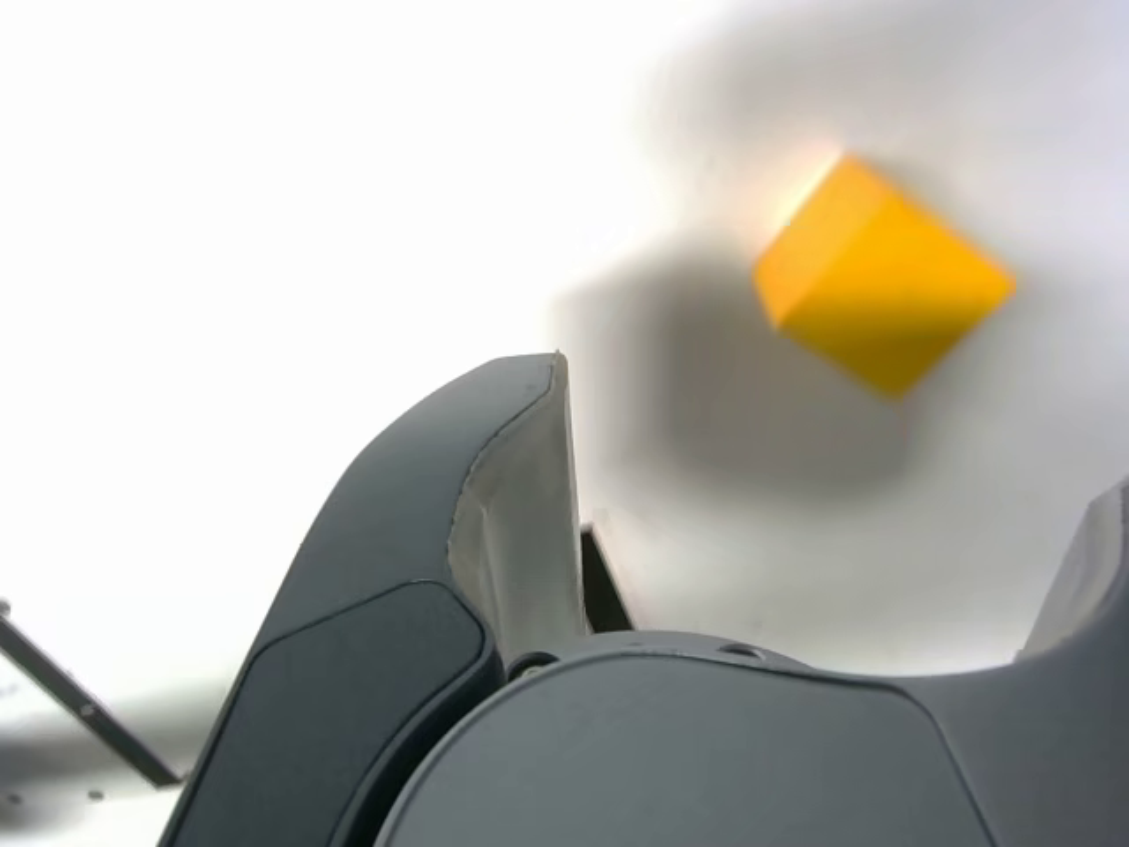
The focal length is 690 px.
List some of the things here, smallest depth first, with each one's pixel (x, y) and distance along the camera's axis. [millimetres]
orange cube: [863, 277], 159 mm
black metal bar: [69, 694], 332 mm

